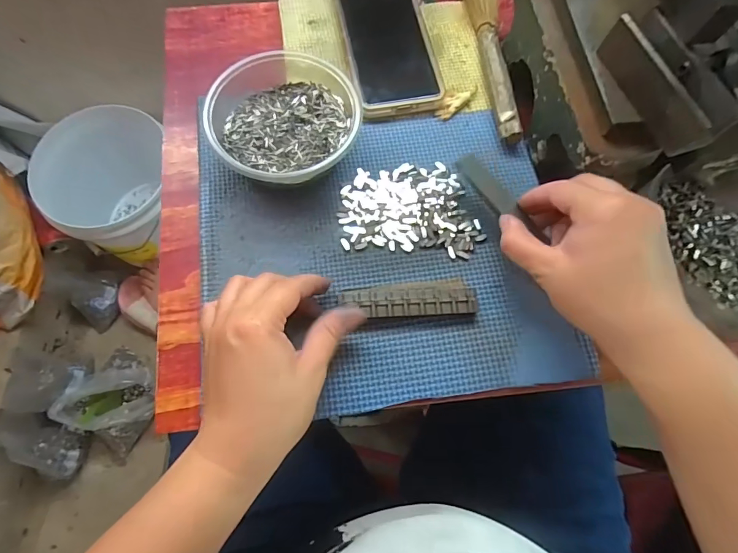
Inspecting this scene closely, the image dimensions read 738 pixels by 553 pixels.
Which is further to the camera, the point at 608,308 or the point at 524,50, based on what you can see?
the point at 524,50

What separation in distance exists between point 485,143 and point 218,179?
0.741 feet

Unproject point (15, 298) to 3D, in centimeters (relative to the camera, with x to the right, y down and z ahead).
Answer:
(-65.2, 4.1, 72.9)

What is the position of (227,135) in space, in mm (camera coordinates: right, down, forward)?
(-111, -110, 322)

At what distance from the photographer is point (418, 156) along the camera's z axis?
1.187 ft

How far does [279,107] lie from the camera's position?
33.3 cm

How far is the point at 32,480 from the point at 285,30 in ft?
3.179

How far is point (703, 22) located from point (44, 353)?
42.92 inches

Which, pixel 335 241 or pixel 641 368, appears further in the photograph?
pixel 335 241

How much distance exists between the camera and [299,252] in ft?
1.056

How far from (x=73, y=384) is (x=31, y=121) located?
566 millimetres

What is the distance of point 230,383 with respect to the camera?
0.227 meters

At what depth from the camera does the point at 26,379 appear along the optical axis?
31.10 inches

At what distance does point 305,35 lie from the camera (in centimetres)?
39.7

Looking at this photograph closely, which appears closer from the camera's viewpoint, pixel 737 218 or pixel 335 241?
pixel 335 241

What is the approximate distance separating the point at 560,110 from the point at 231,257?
0.264 m

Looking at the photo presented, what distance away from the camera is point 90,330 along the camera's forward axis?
37.48 inches

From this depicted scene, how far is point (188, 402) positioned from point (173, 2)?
1.917 ft

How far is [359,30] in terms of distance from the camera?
39.0cm

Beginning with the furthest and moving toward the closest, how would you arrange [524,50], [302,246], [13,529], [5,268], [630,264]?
1. [13,529]
2. [5,268]
3. [524,50]
4. [302,246]
5. [630,264]

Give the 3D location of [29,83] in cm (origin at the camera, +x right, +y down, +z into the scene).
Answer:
(-66.6, -37.9, 77.9)

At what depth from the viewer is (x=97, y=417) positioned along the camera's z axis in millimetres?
751

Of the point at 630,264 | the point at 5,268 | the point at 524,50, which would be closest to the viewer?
the point at 630,264
